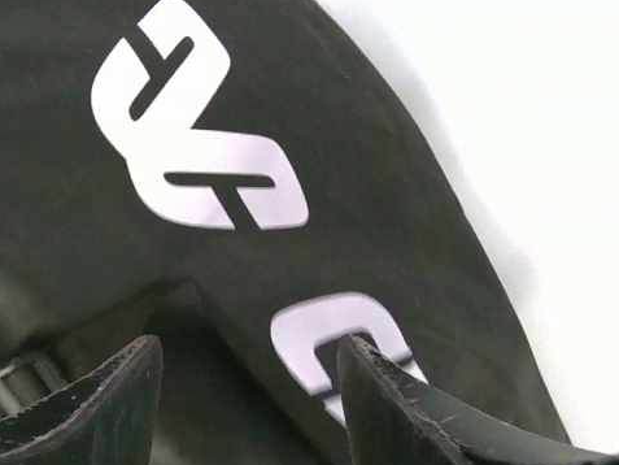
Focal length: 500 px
Between the white logo at (196, 142) and the image centre, which has the smaller pixel x-coordinate, the object or the centre?
(A) the object
(B) the centre
A
If the hand sits mid-frame, which side of it, right or left, has more room to spare because of the white logo at (196, 142)?
(A) right
(B) left
A
